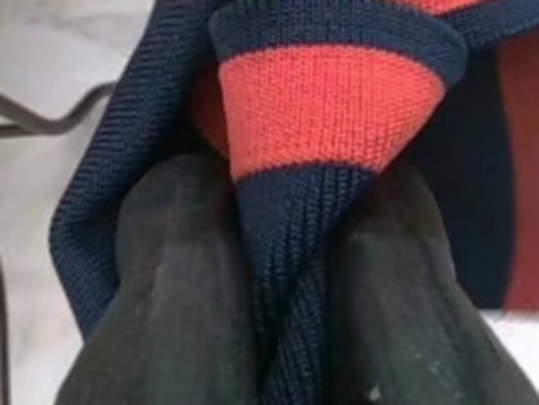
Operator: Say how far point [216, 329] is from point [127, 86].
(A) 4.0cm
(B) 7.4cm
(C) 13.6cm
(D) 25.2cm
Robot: A
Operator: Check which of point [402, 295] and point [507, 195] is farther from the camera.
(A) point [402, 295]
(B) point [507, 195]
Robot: B
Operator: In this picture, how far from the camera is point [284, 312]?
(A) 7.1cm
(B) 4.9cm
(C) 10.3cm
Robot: A
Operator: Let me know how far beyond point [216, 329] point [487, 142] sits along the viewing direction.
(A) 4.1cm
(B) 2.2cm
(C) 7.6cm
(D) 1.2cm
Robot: A
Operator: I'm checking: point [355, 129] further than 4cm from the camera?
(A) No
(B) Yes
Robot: B
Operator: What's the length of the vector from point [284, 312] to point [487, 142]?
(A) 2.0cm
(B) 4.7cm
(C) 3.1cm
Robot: B
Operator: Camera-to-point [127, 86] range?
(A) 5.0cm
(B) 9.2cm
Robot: B
